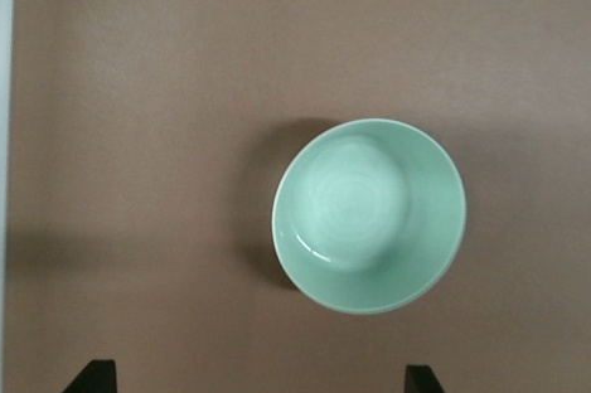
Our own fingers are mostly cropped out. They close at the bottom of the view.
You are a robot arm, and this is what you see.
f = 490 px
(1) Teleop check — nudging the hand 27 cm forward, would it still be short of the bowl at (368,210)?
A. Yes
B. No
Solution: B.
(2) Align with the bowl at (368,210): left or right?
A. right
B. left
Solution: A.
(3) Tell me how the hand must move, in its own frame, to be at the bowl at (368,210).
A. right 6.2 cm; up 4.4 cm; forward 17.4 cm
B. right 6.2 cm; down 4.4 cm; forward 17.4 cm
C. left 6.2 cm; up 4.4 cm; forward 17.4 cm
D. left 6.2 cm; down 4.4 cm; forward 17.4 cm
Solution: A.
